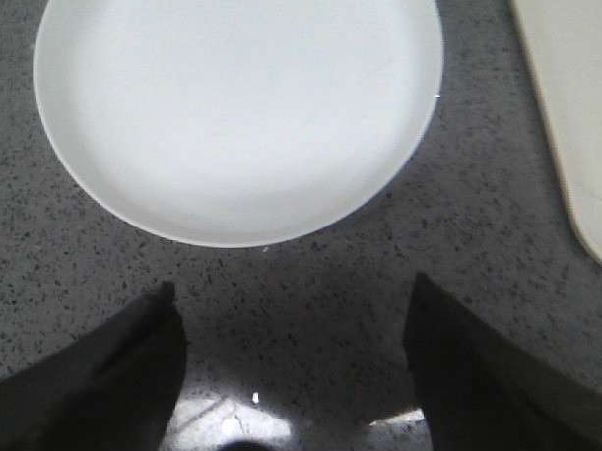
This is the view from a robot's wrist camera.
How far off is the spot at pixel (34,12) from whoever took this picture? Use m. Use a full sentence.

Measured from the camera, the spot at pixel (34,12) is 0.252 m away.

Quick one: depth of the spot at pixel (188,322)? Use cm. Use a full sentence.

The depth of the spot at pixel (188,322) is 21.1 cm.

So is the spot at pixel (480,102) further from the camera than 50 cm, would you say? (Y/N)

N.

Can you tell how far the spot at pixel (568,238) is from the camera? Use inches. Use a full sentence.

The estimated depth of the spot at pixel (568,238) from the camera is 8.2 in.

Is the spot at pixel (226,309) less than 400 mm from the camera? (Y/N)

Y.

